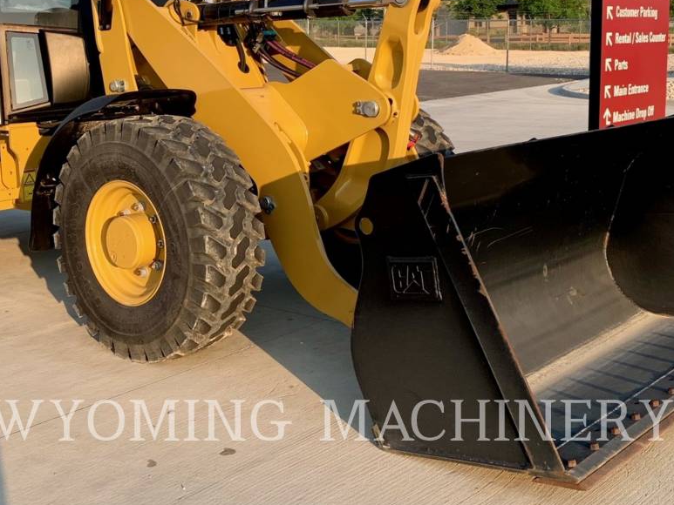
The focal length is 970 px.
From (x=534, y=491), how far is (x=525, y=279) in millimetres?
1196

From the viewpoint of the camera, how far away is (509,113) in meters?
16.3

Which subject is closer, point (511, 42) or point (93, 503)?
point (93, 503)

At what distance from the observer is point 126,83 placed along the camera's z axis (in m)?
4.95

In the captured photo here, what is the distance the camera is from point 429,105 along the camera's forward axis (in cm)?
1800

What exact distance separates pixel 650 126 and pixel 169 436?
8.49 ft

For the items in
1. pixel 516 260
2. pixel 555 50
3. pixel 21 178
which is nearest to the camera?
pixel 516 260

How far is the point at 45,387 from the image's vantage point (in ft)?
14.0

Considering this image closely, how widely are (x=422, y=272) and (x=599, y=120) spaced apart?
251cm

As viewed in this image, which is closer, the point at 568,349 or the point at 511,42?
the point at 568,349

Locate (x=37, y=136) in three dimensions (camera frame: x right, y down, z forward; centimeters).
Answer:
(-167, -65, 532)

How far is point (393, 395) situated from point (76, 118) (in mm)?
2099

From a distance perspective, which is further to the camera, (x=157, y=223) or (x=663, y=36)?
(x=663, y=36)

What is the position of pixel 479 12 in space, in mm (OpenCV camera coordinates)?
(9681, -16358, 65155)

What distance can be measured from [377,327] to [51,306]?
8.47 feet

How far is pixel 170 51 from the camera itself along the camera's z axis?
4699 mm

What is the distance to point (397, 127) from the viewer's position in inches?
169

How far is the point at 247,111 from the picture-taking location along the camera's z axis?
14.3 ft

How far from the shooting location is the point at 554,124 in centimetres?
1459

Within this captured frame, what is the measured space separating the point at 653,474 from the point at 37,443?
226 centimetres

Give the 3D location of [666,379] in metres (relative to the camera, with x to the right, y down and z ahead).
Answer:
(1.31, 0.50, 3.94)

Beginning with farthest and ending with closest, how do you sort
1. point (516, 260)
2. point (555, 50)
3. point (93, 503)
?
point (555, 50)
point (516, 260)
point (93, 503)

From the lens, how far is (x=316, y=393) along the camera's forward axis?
4198 millimetres
